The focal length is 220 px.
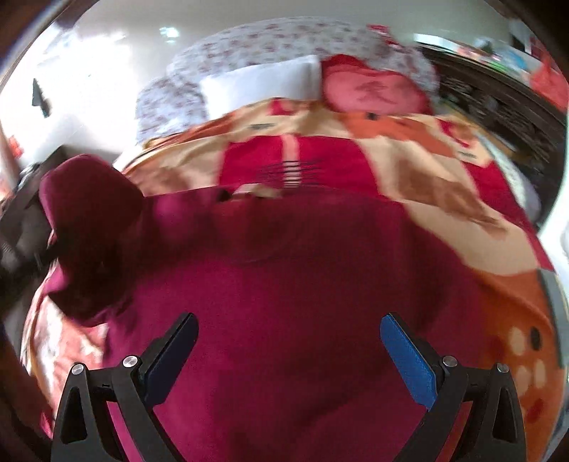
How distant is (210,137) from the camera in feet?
1.213

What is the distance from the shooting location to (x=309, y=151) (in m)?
0.335

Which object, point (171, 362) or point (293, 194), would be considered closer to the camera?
point (171, 362)

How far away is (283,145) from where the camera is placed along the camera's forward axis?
1.150 feet

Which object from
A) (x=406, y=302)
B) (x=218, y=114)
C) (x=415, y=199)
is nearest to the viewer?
(x=406, y=302)

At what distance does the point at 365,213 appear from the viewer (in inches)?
7.98

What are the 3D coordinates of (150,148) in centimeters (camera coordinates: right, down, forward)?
(-32.3, -24.5, 40.6)

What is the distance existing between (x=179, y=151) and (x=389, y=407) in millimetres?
476

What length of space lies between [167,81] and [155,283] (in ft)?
2.830

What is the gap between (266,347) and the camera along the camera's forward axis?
0.164 metres

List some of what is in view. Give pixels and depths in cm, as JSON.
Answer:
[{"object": "white pillow", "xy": [259, 81], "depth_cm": 53.0}, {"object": "red cushion", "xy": [369, 88], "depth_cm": 53.3}, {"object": "maroon sweater", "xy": [301, 302], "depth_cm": 17.4}]

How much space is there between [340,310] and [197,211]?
0.587 feet

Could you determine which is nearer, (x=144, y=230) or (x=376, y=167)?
(x=144, y=230)

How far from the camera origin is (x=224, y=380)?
15.5 cm

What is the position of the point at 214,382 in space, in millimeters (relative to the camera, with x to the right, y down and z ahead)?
(-61, 112, 155)

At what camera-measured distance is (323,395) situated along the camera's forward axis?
139mm

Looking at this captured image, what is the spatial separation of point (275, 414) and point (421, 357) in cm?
12.7

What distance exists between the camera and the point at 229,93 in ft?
1.810
